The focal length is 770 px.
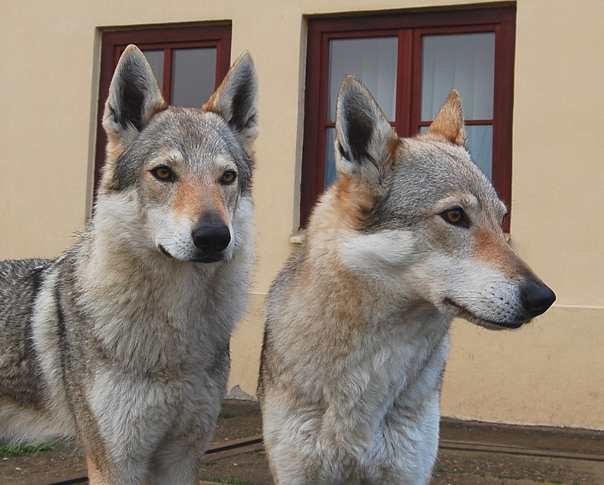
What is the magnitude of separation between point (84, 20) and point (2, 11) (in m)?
1.06

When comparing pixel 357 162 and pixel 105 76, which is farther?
pixel 105 76

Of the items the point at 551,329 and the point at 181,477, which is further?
the point at 551,329

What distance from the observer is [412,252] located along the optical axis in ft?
10.2

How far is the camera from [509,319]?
9.61ft

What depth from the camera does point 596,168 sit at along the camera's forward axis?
23.1 ft

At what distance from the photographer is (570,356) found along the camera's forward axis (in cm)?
696

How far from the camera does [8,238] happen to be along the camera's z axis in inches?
343

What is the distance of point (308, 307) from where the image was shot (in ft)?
11.1

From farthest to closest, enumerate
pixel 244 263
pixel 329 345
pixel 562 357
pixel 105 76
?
pixel 105 76 > pixel 562 357 > pixel 244 263 > pixel 329 345

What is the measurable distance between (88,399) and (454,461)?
3.10m

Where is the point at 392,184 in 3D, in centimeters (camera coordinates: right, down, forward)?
(39, -25, 327)

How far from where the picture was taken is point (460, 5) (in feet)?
24.5

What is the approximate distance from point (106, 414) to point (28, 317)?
90 centimetres

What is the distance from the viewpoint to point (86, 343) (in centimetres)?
372

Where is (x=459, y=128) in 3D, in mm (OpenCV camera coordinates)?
(786, -570, 3830)

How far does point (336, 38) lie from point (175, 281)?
16.6 ft

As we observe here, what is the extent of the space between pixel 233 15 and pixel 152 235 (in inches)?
202

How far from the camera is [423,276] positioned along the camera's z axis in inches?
122

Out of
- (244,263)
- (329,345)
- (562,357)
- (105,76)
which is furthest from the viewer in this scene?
(105,76)

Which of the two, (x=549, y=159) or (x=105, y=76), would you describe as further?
(x=105, y=76)

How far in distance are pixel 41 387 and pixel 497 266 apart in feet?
7.95

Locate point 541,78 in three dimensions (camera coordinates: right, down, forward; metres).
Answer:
(2.26, -1.55, 7.23)
